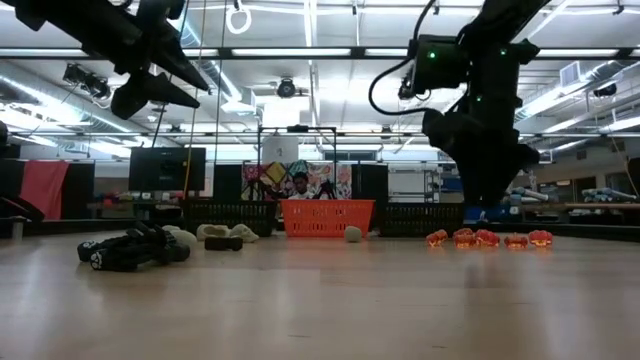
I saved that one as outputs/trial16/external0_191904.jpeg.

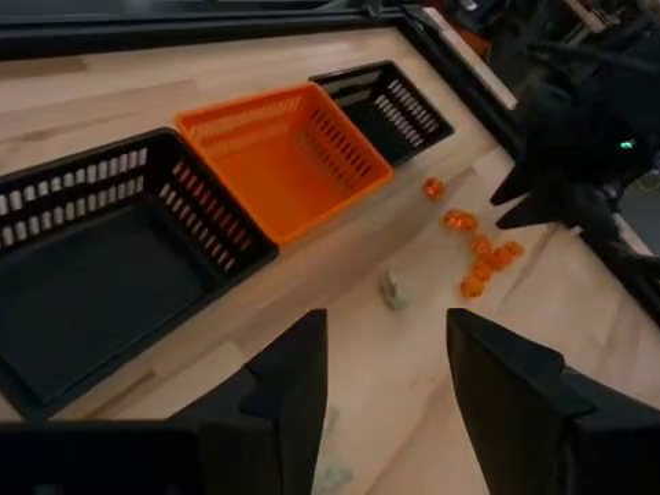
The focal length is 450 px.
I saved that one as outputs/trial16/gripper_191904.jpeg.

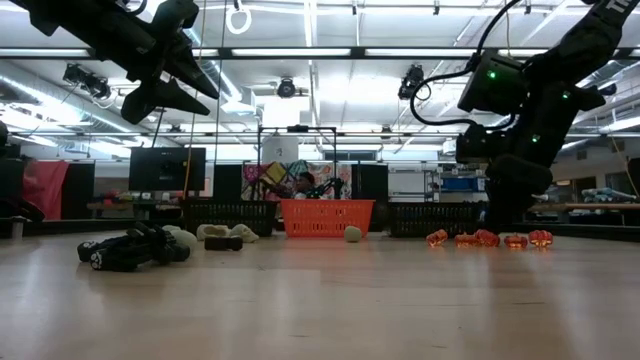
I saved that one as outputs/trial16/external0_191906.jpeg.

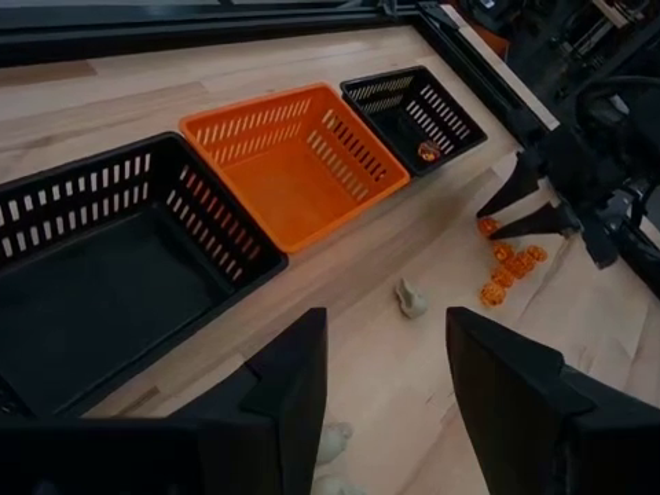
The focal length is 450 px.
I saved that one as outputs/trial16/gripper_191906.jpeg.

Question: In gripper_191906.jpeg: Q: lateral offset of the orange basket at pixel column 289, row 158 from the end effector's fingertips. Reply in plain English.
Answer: Looks like 6.8 centimetres to the left.

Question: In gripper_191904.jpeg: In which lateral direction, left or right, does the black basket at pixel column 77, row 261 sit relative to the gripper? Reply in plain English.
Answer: That's left.

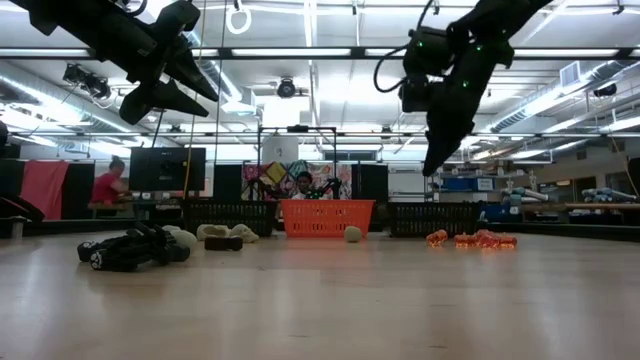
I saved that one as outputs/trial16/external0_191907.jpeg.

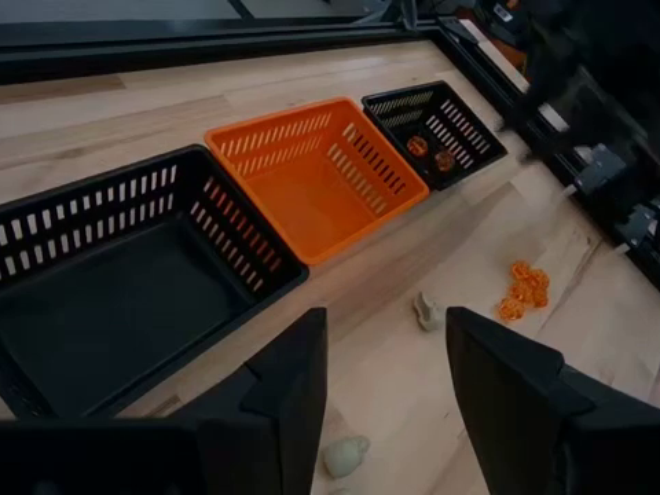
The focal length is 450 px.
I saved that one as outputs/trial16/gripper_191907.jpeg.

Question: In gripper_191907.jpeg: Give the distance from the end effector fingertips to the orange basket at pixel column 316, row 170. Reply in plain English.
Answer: approx 31.2 centimetres

